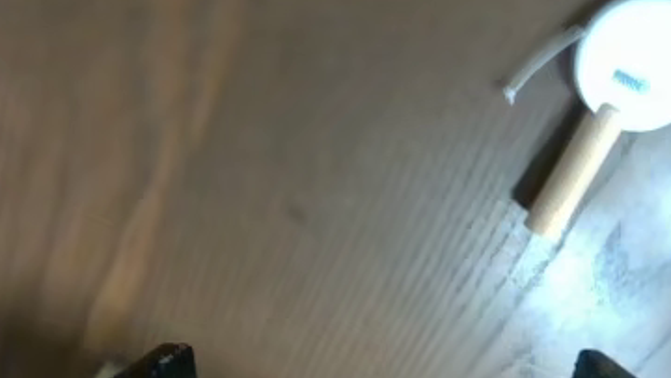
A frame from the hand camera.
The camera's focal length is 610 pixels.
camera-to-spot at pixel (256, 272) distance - 287 mm.
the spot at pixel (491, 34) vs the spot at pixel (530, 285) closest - The spot at pixel (491, 34).
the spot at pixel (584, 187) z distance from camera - 239 mm.
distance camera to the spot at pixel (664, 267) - 260 mm.
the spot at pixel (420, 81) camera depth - 244 mm.
